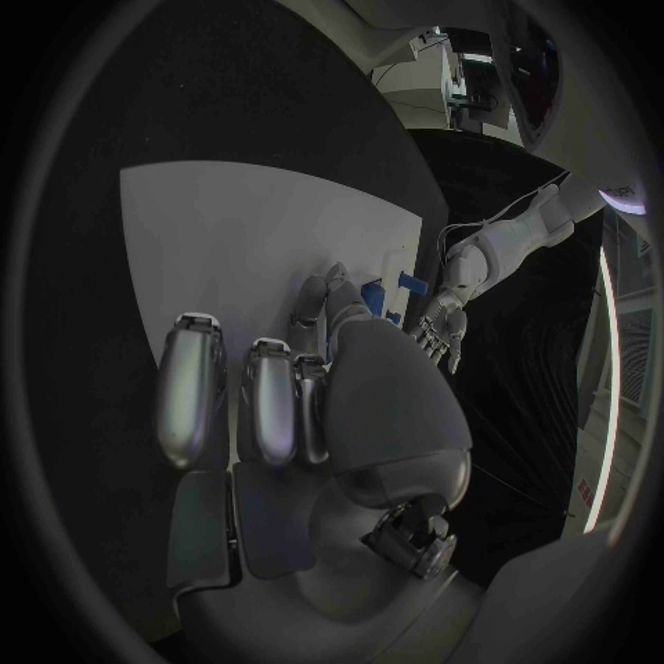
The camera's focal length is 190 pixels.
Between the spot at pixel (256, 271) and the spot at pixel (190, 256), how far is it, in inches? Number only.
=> 1.8
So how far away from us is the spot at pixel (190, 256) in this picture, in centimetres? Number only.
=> 8.1
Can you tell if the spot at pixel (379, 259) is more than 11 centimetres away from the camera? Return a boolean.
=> true
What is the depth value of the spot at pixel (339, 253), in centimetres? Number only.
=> 17.5
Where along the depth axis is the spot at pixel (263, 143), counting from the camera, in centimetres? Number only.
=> 8.9
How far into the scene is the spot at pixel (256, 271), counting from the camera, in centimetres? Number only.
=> 11.7
